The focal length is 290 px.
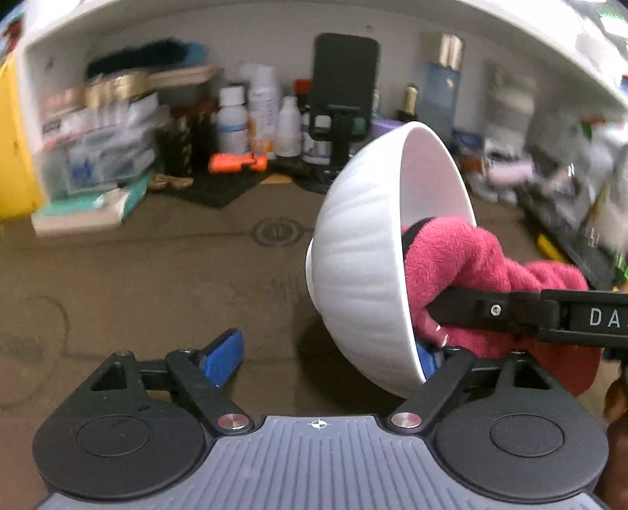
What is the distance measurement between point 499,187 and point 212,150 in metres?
0.37

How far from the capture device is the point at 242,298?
0.612 feet

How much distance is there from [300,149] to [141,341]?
0.963ft

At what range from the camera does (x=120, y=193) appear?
245mm

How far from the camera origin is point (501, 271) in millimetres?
122

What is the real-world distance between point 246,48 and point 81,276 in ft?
1.18

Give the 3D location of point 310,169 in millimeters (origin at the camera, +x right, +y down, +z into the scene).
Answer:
(-11, -108, 324)

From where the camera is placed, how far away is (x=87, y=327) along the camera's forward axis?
0.15 meters

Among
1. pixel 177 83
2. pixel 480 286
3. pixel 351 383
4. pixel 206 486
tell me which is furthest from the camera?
pixel 177 83

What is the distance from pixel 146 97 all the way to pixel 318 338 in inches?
12.47

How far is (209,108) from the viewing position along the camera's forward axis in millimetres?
318

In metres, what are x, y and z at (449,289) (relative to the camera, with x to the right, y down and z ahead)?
(0.061, 0.012, 0.130)

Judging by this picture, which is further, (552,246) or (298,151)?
(298,151)

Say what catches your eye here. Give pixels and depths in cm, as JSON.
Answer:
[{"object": "tilted white bowl", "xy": [365, 267], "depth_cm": 8.5}]

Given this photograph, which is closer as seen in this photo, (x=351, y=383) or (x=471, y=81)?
(x=351, y=383)

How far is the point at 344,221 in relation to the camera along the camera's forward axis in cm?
9.2

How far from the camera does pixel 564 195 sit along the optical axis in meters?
0.31

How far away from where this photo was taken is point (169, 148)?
0.28m
